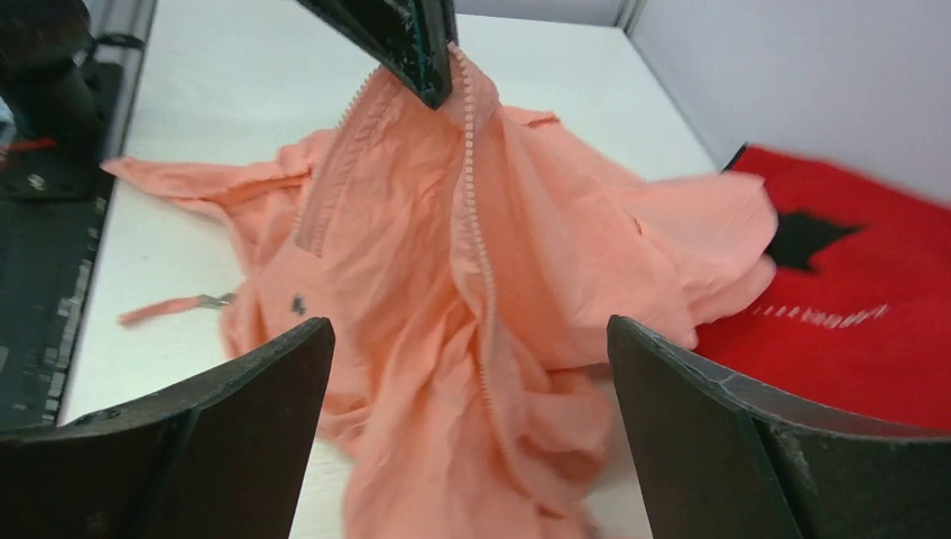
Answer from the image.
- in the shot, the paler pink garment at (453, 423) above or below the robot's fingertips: below
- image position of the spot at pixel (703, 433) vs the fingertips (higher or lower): lower
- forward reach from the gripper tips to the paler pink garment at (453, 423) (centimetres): 2.4
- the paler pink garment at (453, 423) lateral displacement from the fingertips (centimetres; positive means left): 0.9
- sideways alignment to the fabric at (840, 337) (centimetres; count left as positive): -27.0
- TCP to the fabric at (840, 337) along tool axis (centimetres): 10.3
